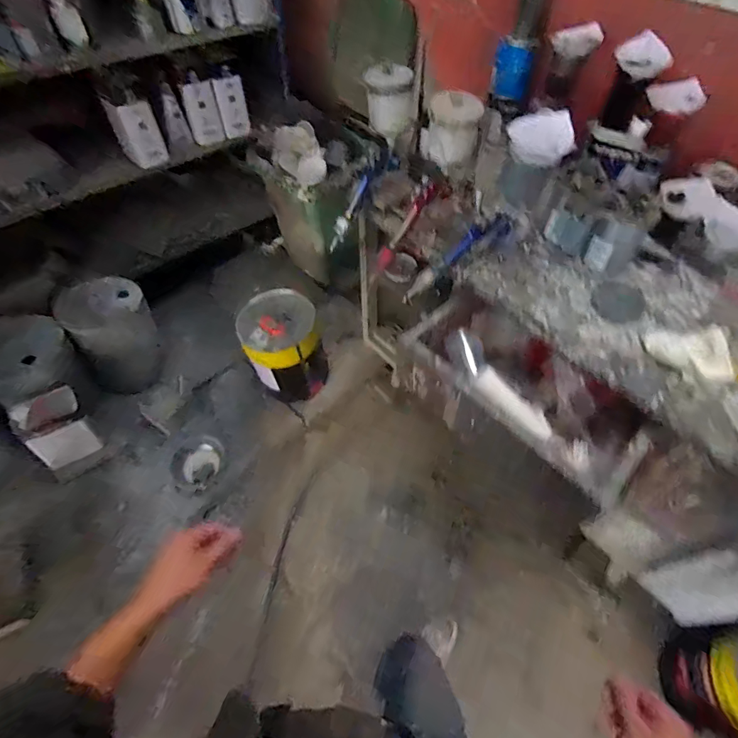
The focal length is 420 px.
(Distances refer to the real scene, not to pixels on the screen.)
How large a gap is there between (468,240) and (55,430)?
139.6cm

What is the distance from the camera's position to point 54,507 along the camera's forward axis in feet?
5.064

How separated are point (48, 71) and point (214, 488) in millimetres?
1311

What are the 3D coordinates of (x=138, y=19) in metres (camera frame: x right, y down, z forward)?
(-0.653, -0.999, 1.191)

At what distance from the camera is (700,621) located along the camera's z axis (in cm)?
99.8

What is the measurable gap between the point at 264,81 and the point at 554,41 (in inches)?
40.45

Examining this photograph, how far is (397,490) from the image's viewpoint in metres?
1.499

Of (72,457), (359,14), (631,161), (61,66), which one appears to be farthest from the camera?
(72,457)

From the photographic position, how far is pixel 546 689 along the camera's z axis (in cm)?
118.1

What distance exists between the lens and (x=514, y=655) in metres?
1.239

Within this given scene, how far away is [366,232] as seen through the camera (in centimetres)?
120.1

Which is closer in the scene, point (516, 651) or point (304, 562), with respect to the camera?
point (516, 651)

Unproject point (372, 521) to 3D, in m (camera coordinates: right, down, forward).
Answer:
(0.019, 0.510, 1.467)

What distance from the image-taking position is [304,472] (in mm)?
1570

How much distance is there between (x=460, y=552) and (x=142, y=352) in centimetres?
134.4

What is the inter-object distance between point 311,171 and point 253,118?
30.8 centimetres

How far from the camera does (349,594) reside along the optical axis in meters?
1.358

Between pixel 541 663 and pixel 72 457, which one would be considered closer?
pixel 541 663

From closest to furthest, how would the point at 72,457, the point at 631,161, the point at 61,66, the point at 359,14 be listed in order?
the point at 631,161
the point at 61,66
the point at 359,14
the point at 72,457

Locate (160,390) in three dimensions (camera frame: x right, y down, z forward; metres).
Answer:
(-0.785, 0.078, 1.672)

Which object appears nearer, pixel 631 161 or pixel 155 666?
pixel 631 161

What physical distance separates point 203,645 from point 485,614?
0.815 m

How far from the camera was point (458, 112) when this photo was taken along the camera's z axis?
2.459 ft
